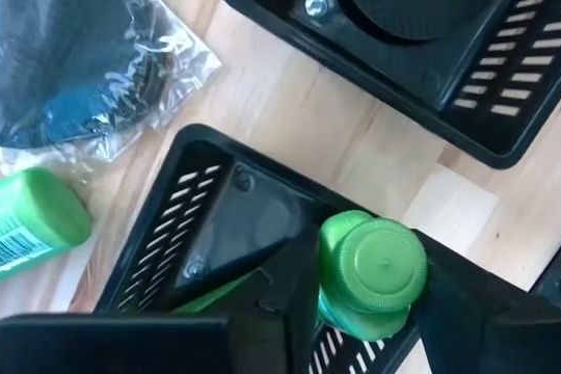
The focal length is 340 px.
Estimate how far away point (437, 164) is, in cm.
17.4
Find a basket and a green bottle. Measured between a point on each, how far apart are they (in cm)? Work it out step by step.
Basket: at (485, 82), depth ≈ 14.4 cm
Green bottle: at (42, 217), depth ≈ 13.5 cm
Offset in the image plane ≈ 19.3 cm
Depth offset = 14.4 − 13.5 = 0.9 cm
Straight-line distance = √(offset in the image plane² + depth offset²) = √(19.3² + 0.9²) = 19.3 cm
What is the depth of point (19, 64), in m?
0.13
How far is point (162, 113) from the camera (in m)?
0.15
